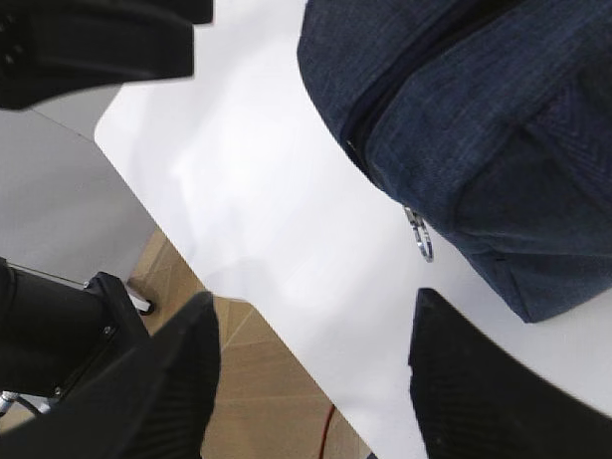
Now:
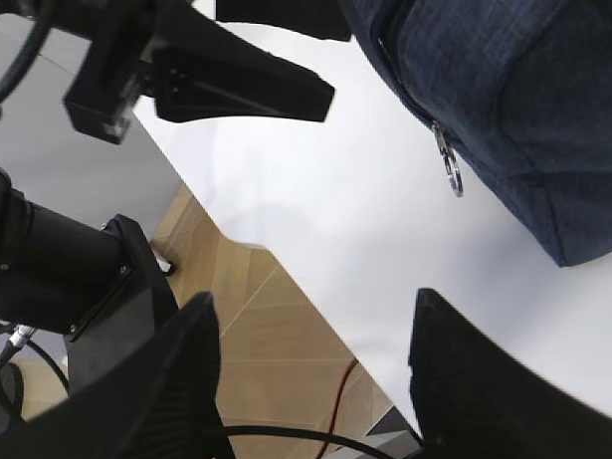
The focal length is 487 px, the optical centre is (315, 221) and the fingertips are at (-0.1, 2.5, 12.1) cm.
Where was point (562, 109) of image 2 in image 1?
[510, 218]
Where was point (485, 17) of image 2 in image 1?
[438, 144]
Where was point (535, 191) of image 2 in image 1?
[497, 264]
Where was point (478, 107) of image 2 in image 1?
[437, 215]
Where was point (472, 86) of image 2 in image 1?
[431, 199]
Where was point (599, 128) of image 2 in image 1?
[543, 231]
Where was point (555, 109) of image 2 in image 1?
[504, 218]
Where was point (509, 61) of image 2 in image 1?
[460, 185]
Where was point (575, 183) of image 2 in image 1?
[530, 261]
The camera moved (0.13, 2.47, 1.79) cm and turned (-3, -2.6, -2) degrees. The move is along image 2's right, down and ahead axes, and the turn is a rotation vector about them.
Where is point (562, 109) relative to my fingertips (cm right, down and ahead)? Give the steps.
In image 1: (510, 218)
Lens distortion: small
Without the rotation = (510, 218) rotated by (3, 2.6, 2) degrees = (537, 200)
Shift in y = 200 - 109 = 91 px
Pixels from centre = 200 - 221 = -21 px
Depth = (focal length · move down - pixels from centre · move ahead) / shift = (487 · 2.47 - (-21) · 1.79) / 91 = (1202.89 - (-37.59)) / 91 = 1240.48 / 91 = 13.6 cm
Right of the camera = (x - centre x) · depth / focal length = (562 - 315) · 13.6 / 487 = 6.9 cm
Down from the camera = (y - centre y) · depth / focal length = (109 - 221) · 13.6 / 487 = -3.1 cm
From the fingertips = (right, down, depth) - fingertips = (6.9, -3.1, 13.6) - (-0.1, 2.5, 12.1) = (7.0, -5.6, 1.5) cm
Between the fingers? no
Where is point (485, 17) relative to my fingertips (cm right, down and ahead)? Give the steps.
In image 1: (438, 144)
Lens distortion: small
Without the rotation = (438, 144) rotated by (3, 2.6, 2) degrees = (466, 121)
Shift in y = 121 - 17 = 104 px
Pixels from centre = 121 - 221 = -100 px
Depth = (focal length · move down - pixels from centre · move ahead) / shift = (487 · 2.47 - (-100) · 1.79) / 104 = (1202.89 - (-179)) / 104 = 1381.89 / 104 = 13.3 cm
Right of the camera = (x - centre x) · depth / focal length = (485 - 315) · 13.3 / 487 = 4.6 cm
Down from the camera = (y - centre y) · depth / focal length = (17 - 221) · 13.3 / 487 = -5.6 cm
From the fingertips = (right, down, depth) - fingertips = (4.6, -5.6, 13.3) - (-0.1, 2.5, 12.1) = (4.7, -8.1, 1.2) cm
Between the fingers? no
